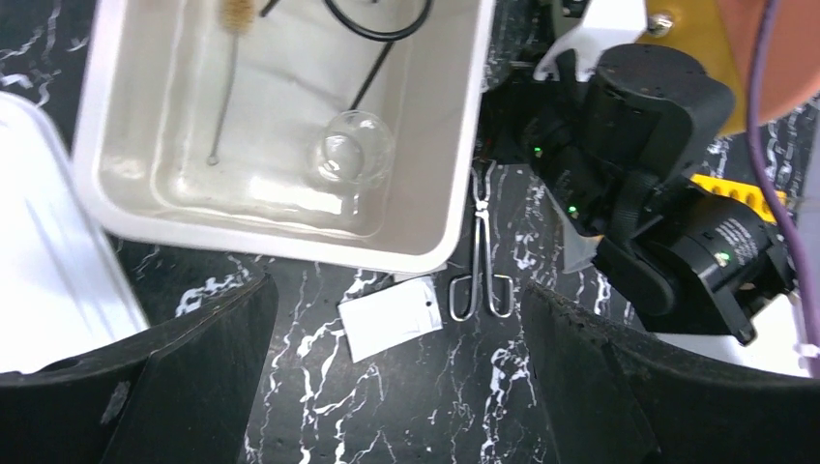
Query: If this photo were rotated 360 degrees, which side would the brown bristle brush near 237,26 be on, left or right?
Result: left
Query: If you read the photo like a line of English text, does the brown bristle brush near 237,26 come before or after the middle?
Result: before
